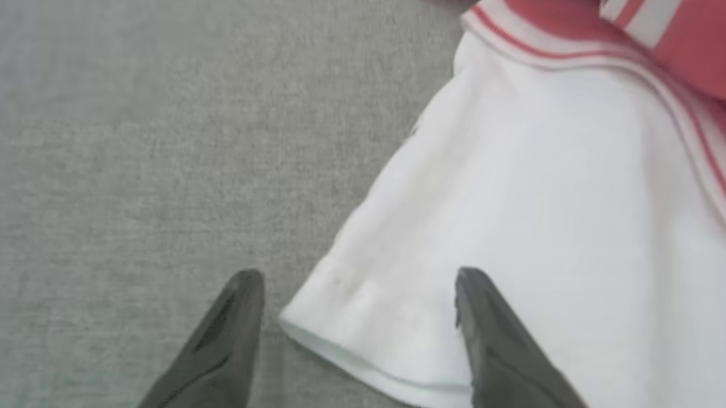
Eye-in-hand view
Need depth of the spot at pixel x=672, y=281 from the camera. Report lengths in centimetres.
10.6 cm
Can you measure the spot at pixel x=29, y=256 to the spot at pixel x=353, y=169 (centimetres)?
8.0 cm
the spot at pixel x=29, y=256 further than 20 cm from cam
no
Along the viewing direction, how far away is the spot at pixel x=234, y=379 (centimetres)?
7.7 cm
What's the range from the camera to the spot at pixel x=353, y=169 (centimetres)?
13.1 cm
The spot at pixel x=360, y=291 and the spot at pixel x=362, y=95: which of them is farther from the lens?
the spot at pixel x=362, y=95
